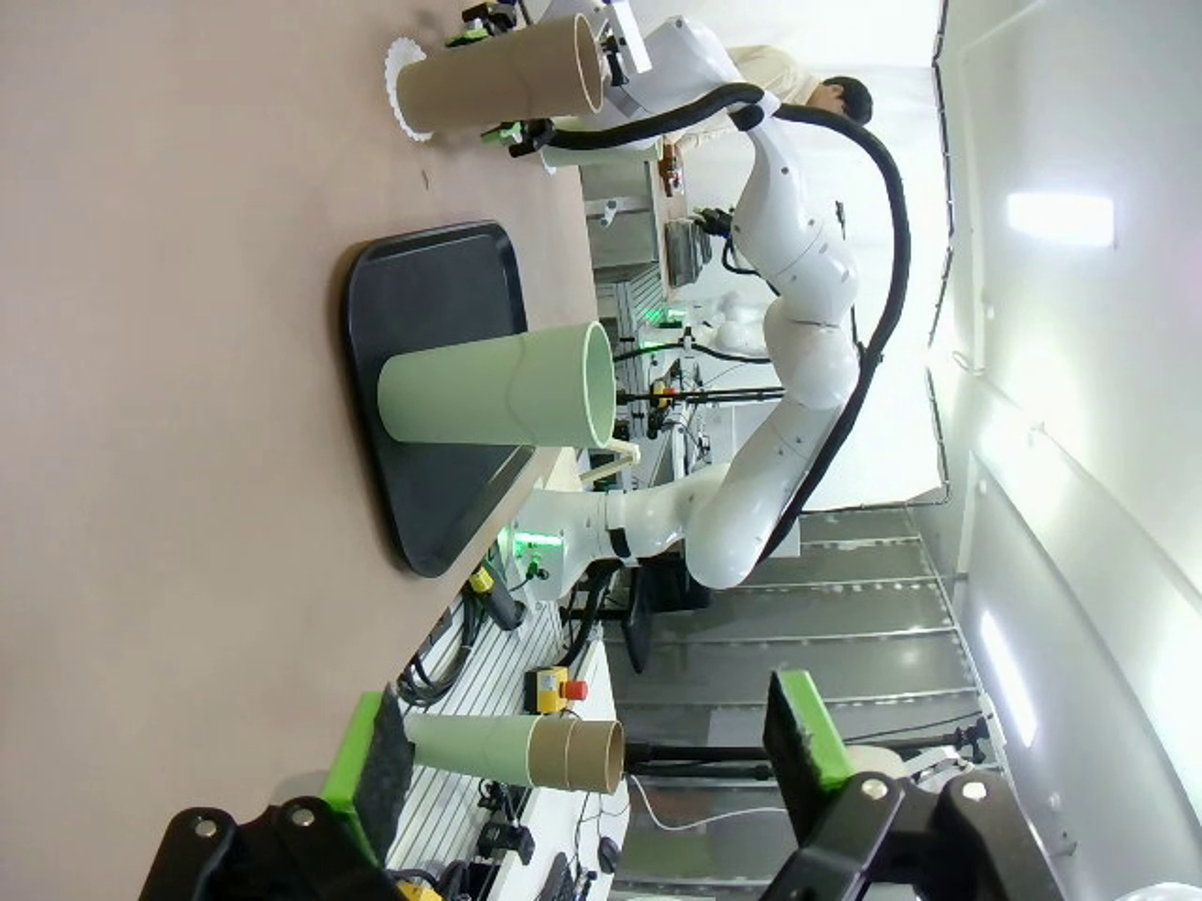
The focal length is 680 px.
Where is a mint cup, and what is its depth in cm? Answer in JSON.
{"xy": [539, 389], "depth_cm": 41.7}
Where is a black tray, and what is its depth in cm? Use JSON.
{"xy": [427, 290], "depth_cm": 56.0}
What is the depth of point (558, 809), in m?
1.088
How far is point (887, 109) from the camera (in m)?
2.715
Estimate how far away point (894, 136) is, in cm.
278.1
